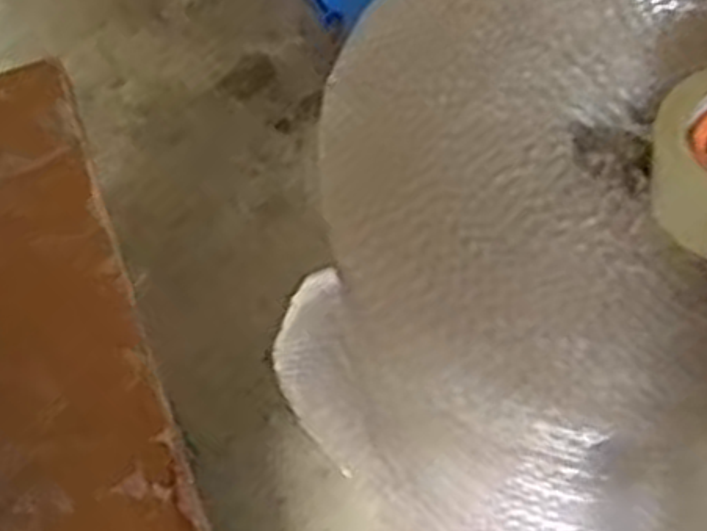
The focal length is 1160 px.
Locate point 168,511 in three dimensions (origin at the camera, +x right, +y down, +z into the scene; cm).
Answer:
(-12.9, 17.2, 81.9)

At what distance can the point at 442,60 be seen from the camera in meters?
0.721

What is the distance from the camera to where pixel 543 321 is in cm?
61.8

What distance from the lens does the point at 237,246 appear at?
1.856m

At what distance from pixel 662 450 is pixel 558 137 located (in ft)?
0.664

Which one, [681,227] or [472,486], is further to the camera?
[472,486]

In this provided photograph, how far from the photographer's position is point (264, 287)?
1.838 metres

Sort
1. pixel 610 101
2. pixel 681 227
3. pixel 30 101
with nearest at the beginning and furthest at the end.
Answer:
pixel 681 227, pixel 610 101, pixel 30 101

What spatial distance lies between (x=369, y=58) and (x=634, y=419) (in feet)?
0.924

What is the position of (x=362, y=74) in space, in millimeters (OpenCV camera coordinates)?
(6, -119, 721)

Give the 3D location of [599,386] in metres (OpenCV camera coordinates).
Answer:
(0.128, 0.063, 0.599)

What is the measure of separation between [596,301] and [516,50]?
184mm

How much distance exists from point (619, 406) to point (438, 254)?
5.22 inches

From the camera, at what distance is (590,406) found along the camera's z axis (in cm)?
59.4

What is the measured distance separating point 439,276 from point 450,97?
125 millimetres

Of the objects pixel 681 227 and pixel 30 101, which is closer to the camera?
pixel 681 227

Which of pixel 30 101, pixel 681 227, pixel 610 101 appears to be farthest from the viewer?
pixel 30 101

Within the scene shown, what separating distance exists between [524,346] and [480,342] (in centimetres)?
2.4

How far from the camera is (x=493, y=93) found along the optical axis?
70.6 cm

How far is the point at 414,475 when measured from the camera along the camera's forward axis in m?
0.767

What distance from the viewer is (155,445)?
2.859ft

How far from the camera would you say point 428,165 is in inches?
26.89

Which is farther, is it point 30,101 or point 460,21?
point 30,101
